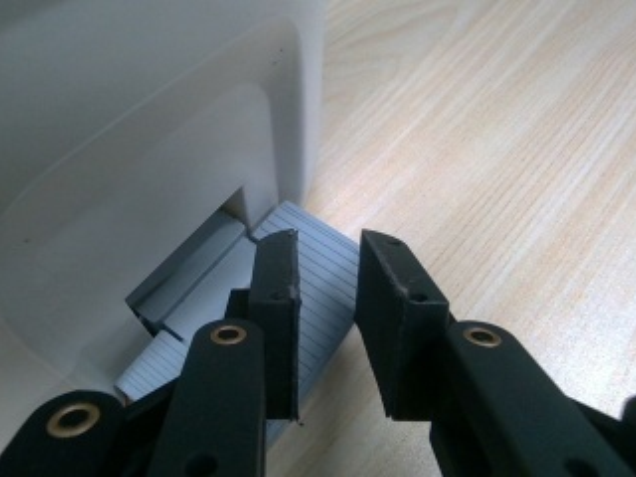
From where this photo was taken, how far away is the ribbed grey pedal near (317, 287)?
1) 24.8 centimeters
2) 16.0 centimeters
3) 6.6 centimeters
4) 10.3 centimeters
4) 10.3 centimeters

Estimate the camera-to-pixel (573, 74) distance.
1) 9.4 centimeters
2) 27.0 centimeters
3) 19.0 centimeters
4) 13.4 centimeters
3) 19.0 centimeters

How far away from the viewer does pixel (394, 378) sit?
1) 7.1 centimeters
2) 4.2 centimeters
1) 7.1 centimeters

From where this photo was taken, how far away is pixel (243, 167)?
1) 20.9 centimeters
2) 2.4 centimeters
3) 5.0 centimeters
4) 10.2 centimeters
4) 10.2 centimeters

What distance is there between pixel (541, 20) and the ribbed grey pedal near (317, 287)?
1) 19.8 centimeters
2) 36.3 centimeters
1) 19.8 centimeters

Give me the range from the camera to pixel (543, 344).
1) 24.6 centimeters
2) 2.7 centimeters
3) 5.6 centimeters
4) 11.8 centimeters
4) 11.8 centimeters

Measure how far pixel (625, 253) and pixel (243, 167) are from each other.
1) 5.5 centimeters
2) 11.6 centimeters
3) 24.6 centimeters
2) 11.6 centimeters

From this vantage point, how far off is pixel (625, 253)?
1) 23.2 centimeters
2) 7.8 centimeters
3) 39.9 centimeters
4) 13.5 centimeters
4) 13.5 centimeters

